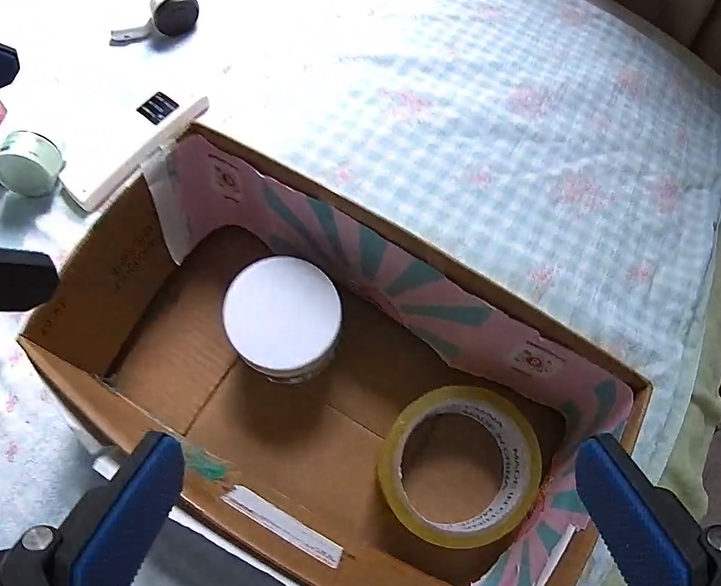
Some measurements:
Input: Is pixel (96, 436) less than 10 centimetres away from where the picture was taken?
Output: No.
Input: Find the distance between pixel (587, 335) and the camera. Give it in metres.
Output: 0.317 metres.
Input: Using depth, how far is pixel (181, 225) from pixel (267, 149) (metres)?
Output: 0.117 metres.
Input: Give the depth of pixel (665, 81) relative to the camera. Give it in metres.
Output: 0.439 metres.
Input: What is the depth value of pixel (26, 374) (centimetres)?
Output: 29.8 centimetres.
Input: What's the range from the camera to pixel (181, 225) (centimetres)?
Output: 30.0 centimetres.
